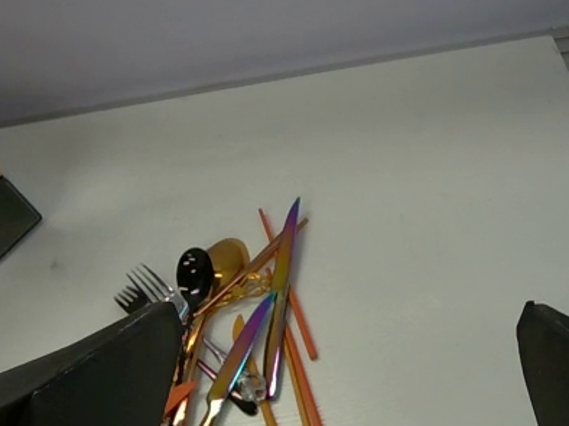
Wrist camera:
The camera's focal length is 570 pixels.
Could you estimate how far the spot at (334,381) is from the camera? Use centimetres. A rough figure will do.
49 cm

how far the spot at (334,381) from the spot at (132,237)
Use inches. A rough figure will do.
12 in

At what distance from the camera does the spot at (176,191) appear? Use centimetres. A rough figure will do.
69 cm

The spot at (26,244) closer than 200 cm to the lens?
Yes

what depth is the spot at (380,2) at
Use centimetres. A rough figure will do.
72 cm

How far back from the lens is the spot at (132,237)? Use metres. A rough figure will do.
0.66 m

